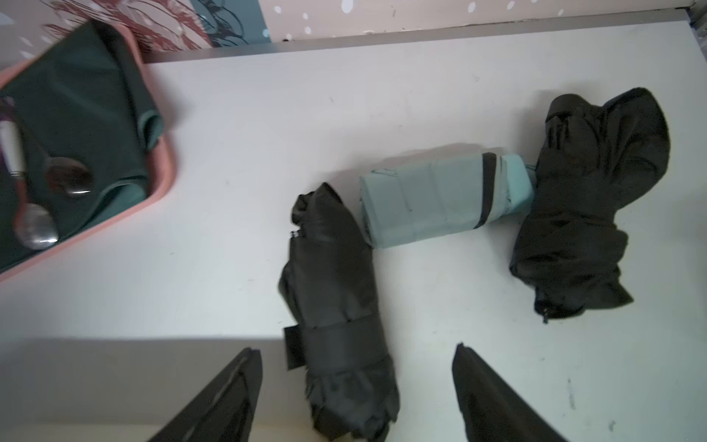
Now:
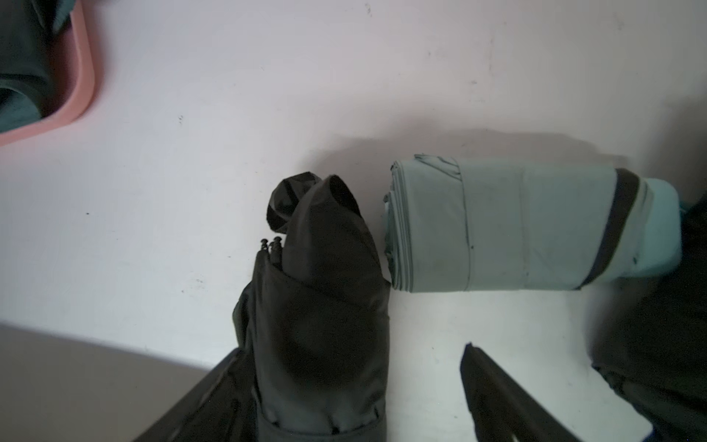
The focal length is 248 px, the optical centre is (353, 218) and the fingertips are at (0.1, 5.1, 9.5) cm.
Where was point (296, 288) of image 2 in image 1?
[315, 244]
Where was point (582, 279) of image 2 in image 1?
[479, 215]
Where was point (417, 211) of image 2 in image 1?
[376, 197]
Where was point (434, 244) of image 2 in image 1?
[389, 213]
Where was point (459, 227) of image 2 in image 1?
[401, 201]
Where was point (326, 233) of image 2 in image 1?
[327, 211]
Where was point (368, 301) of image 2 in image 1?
[356, 245]
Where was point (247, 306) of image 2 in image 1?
[286, 273]
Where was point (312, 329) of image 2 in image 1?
[329, 262]
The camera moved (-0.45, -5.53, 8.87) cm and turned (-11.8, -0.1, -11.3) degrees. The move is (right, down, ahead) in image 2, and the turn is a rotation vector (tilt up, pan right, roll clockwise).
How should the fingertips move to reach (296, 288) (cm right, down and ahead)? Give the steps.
Match in image 1: (315, 244)
Lens distortion: small
With the camera's turn undone = (315, 244) rotated by (11.8, 0.1, 11.3) degrees = (316, 185)
Parallax in y = 185 - 288 = -103 px
Pixels from centre = 185 - 218 = -33 px
Depth = (focal length * move down - pixels from centre * move ahead) / parallax = (248 * (-5.53) - (-33) * 8.87) / (-103) = (-1371.44 - (-292.71)) / (-103) = -1078.73 / (-103) = 10.5 cm
Right of the camera ≈ -2.4 cm
Down from the camera ≈ 2.8 cm
Offset = (right, down, depth) - fingertips = (-2.4, 2.8, 10.5) - (0.1, 5.1, 9.5) = (-2.5, -2.3, 1.0) cm
Between the fingers? no
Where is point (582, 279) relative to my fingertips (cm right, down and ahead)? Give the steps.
Match in image 1: (479, 215)
Lens distortion: small
With the camera's turn undone = (479, 215) rotated by (11.8, 0.1, 11.3) degrees = (484, 189)
Parallax in x = 484 - 582 = -98 px
Pixels from centre = 484 - 353 = 131 px
Depth = (focal length * move right - pixels from centre * move ahead) / parallax = (248 * (-0.45) - 131 * 8.87) / (-98) = (-111.6 - 1161.97) / (-98) = -1273.57 / (-98) = 13.0 cm
Right of the camera ≈ 12.0 cm
Down from the camera ≈ 3.0 cm
Offset = (right, down, depth) - fingertips = (12.0, 3.0, 13.0) - (0.1, 5.1, 9.5) = (11.9, -2.1, 3.5) cm
Between the fingers? no
